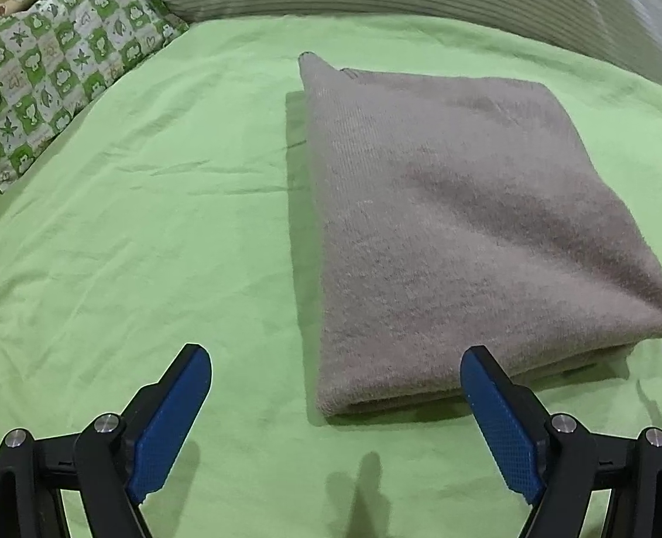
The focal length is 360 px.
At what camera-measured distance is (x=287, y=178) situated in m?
0.286

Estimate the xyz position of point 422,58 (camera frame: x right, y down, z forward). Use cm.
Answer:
(11.0, -25.3, 37.0)

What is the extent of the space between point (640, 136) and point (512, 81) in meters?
0.239

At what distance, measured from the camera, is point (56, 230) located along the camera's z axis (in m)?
0.262

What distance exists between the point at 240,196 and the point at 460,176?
0.170m

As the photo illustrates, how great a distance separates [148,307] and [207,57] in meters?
0.330

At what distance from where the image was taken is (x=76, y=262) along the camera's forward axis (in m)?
0.246

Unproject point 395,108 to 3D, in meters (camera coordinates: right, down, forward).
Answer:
(0.047, -0.117, 0.241)

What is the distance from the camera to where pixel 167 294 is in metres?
0.233

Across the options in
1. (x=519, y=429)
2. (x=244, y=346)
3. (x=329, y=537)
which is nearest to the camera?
(x=519, y=429)

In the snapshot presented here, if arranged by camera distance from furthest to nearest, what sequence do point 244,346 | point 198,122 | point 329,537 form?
1. point 198,122
2. point 244,346
3. point 329,537

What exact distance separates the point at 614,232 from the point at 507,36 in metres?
0.367

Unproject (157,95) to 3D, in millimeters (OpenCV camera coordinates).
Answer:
(-207, -200, 352)

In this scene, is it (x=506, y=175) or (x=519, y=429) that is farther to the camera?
(x=506, y=175)

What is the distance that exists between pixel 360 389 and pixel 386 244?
75mm

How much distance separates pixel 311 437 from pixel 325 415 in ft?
0.062

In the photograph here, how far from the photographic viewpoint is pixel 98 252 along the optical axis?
251 millimetres

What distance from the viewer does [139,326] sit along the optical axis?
220 millimetres

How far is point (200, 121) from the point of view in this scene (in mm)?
327

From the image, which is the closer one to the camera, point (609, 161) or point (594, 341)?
point (594, 341)

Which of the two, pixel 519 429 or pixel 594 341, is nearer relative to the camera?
pixel 519 429

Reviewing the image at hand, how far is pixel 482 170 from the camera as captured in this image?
0.633 ft

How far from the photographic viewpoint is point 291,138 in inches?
12.21
